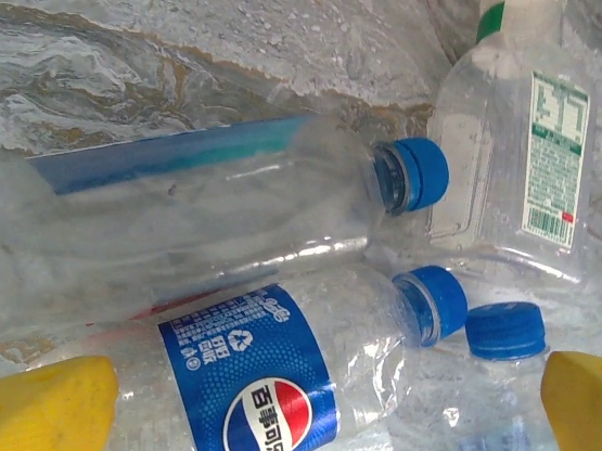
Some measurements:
- the spot at pixel (x=219, y=249) compared to the spot at pixel (x=303, y=13), nearer: spot at pixel (x=219, y=249)
- depth to the spot at pixel (x=364, y=255) (inches): 7.8
- the spot at pixel (x=175, y=26) distance from viewpoint (inches): 7.3
- the spot at pixel (x=330, y=137) distance from lens (inches): 7.6
- deeper object, the spot at pixel (x=260, y=8) vs the spot at pixel (x=151, y=202): spot at pixel (x=260, y=8)
- spatial distance the spot at pixel (x=364, y=255) to the spot at pixel (x=151, y=202) (inches): 3.8
